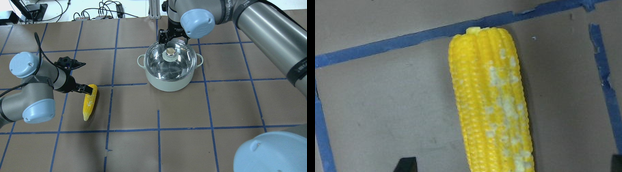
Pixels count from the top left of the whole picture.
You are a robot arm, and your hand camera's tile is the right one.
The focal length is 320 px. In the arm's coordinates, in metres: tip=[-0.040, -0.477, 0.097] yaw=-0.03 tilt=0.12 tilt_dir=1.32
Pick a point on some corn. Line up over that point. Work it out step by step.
Corn: at (496, 124)
Where the gripper would land: (503, 133)
Gap right in the picture ≈ -0.005 m
Gap up in the picture ≈ 0.007 m
Picture right, in the arm's axes = (cos(yaw), sin(yaw)) = (cos(-0.03), sin(-0.03)) = (1.000, -0.030)
Picture up, in the arm's axes = (-sin(yaw), cos(yaw)) = (0.030, 1.000)
Move = gap right × picture right + gap up × picture up = -0.005 × (1.000, -0.030) + 0.007 × (0.030, 1.000) = (-0.005, 0.007) m
Goal = tip + move = (-0.040, -0.477) + (-0.005, 0.007) = (-0.045, -0.470) m
Length of the move = √((-0.005)² + 0.007²) = 0.009 m
Lined up to begin with (within 0.02 m)? 0.009 < 0.02, so yes
